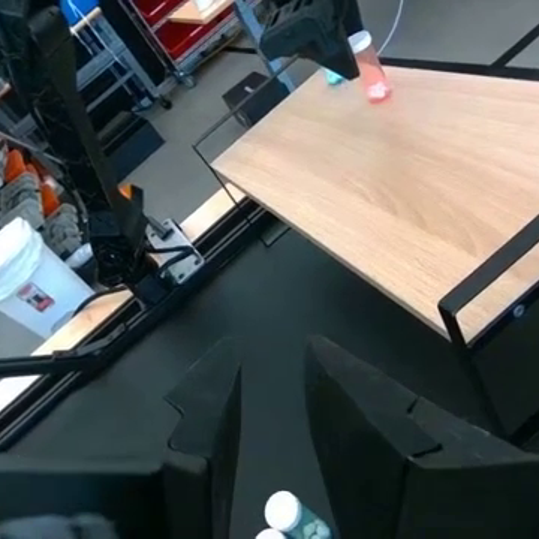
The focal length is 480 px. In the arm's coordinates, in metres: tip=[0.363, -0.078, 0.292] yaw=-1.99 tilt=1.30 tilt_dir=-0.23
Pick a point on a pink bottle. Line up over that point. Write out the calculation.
Pink bottle: pixel (373, 77)
Where the gripper would land: below the image
Offset right in the image ≈ 0.073 m
Offset up in the image ≈ 0.397 m
Image right, in the arm's axes = (cos(yaw), sin(yaw)) = (cos(-1.99), sin(-1.99)) = (-0.407, -0.913)
Image up, in the arm's axes = (-sin(yaw), cos(yaw)) = (0.913, -0.407)
Move = offset right × image right + offset up × image up = 0.073 × (-0.407, -0.913) + 0.397 × (0.913, -0.407) = (0.333, -0.228) m
New position = tip + move = (0.363, -0.078) + (0.333, -0.228) = (0.696, -0.306) m
Length of the move = √(0.333² + (-0.228)²) = 0.404 m
Lined up before moving (within 0.02 m)? 0.404 ≥ 0.02, so no
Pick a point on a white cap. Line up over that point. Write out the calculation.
White cap: pixel (283, 506)
Where the gripper would land: below the image
Offset right in the image ≈ -0.122 m
Offset up in the image ≈ 0.084 m
Image right, in the arm's axes = (cos(yaw), sin(yaw)) = (cos(-1.99), sin(-1.99)) = (-0.407, -0.913)
Image up, in the arm's axes = (-sin(yaw), cos(yaw)) = (0.913, -0.407)
Move = offset right × image right + offset up × image up = -0.122 × (-0.407, -0.913) + 0.084 × (0.913, -0.407) = (0.126, 0.077) m
New position = tip + move = (0.363, -0.078) + (0.126, 0.077) = (0.489, -0.001) m
Length of the move = √(0.126² + 0.077²) = 0.148 m
Lined up before moving (within 0.02 m)? 0.148 ≥ 0.02, so no
